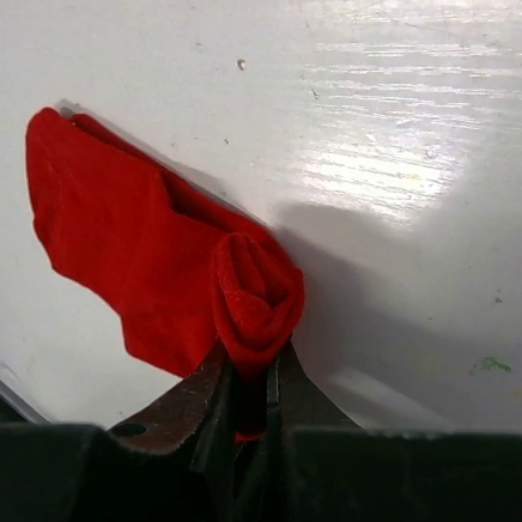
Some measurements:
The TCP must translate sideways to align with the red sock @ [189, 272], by 0.024 m left.
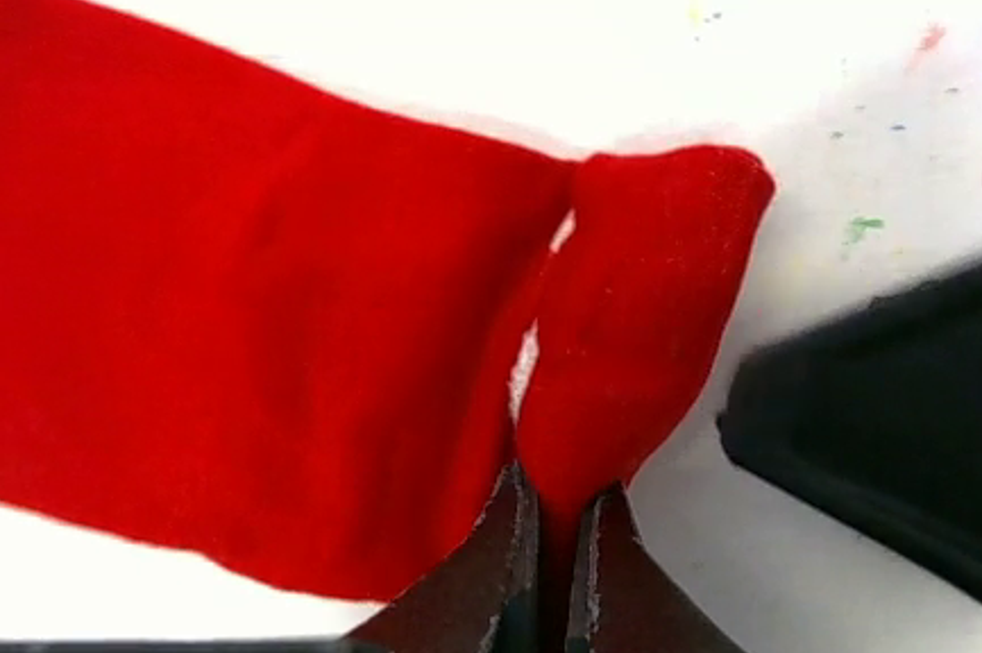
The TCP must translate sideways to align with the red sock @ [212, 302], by 0.061 m left.
